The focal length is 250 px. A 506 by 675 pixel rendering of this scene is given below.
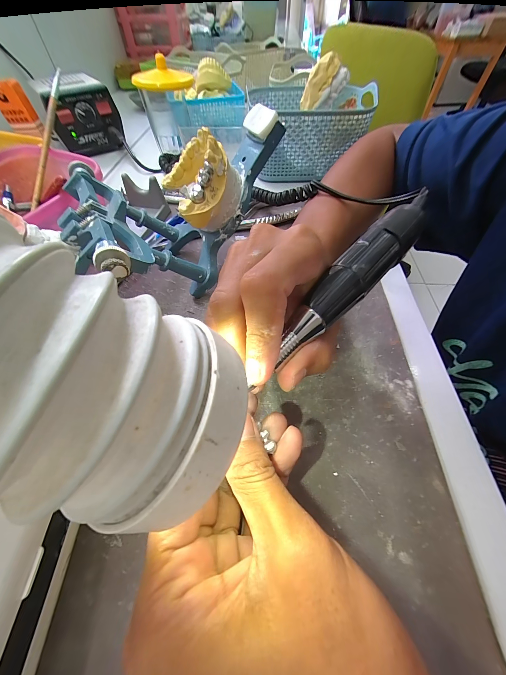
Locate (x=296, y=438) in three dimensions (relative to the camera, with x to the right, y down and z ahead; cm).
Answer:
(2.1, 4.8, 11.9)

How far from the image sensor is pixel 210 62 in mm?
423

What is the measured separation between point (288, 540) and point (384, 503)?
0.299ft

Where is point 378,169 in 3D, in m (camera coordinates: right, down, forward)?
(0.130, -0.174, 0.256)

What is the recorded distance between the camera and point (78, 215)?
180 mm

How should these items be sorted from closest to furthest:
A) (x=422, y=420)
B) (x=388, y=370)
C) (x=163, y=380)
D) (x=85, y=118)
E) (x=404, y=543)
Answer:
(x=163, y=380) → (x=404, y=543) → (x=422, y=420) → (x=388, y=370) → (x=85, y=118)

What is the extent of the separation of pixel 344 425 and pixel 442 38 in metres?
2.875

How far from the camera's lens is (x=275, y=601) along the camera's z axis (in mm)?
73

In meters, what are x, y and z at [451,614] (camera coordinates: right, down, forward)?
(0.092, 0.129, 0.115)

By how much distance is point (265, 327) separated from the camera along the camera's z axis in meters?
0.106

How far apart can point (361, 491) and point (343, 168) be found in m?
0.292

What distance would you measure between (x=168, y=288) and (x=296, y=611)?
9.10 inches

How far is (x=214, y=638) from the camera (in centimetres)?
6.9

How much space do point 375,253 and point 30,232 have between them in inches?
8.70

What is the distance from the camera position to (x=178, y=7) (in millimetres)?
722

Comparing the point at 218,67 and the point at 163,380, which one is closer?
the point at 163,380

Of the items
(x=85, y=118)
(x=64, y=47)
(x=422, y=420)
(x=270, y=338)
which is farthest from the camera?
(x=64, y=47)

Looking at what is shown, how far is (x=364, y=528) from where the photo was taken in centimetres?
13.4

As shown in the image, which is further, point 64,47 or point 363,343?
point 64,47

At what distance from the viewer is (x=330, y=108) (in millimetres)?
299

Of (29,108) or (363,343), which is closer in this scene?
(363,343)

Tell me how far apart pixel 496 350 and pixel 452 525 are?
6.74 inches

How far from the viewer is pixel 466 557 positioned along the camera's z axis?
127 millimetres
